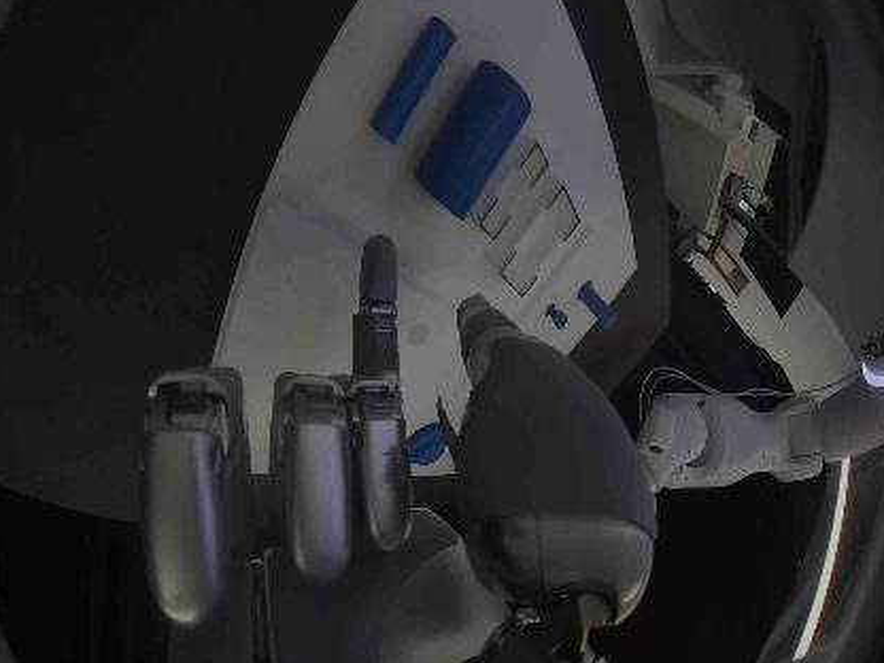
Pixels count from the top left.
the depth at the blue cylinder at (491, 109) (m)? Roughly is fine. Use a full sentence.

As far as I can tell, the blue cylinder at (491, 109) is 0.11 metres from the camera.

